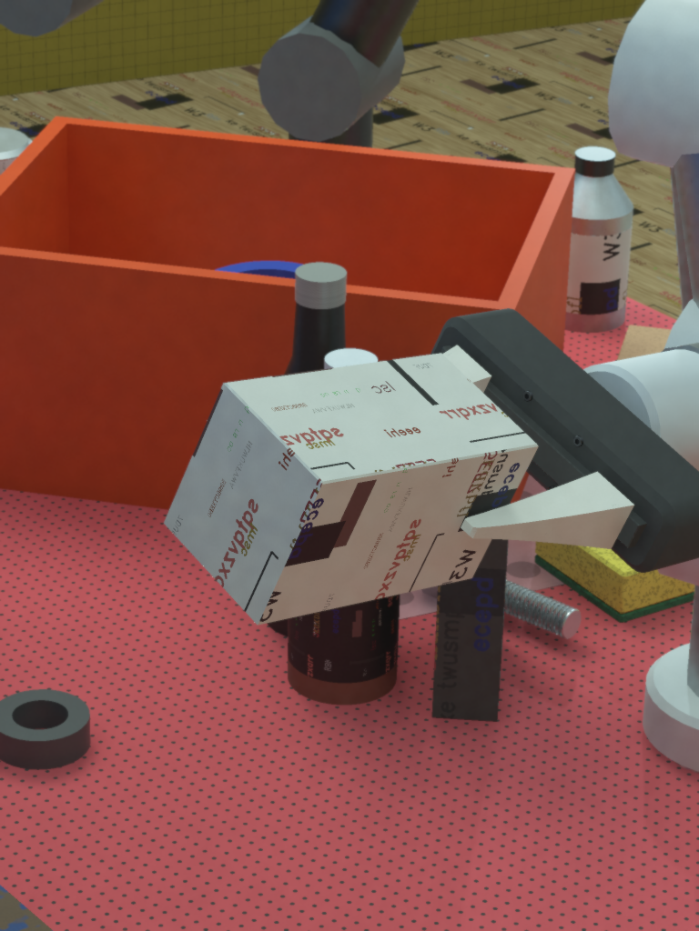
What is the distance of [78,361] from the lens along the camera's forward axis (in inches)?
73.71

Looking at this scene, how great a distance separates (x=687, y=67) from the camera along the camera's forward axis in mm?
1387

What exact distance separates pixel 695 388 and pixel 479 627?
34.8cm

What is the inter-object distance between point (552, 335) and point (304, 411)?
853 millimetres

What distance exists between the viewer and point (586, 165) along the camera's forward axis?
214.4 cm

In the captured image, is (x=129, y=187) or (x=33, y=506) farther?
(x=129, y=187)

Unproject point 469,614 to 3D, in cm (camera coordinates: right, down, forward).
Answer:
(6.8, 8.5, 164.7)

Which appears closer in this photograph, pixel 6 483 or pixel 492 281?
pixel 6 483

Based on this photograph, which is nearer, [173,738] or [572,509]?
[572,509]

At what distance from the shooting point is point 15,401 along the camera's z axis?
1.896 meters

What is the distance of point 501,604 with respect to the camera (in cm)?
164.2

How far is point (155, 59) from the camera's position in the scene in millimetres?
4880

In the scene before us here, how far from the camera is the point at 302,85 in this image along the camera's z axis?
7.493 feet

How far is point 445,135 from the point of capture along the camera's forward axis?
4670 mm

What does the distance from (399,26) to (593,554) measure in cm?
63.7

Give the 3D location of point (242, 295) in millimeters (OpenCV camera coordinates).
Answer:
(-68, -108, 1826)

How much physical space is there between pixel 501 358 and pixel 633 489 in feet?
0.305
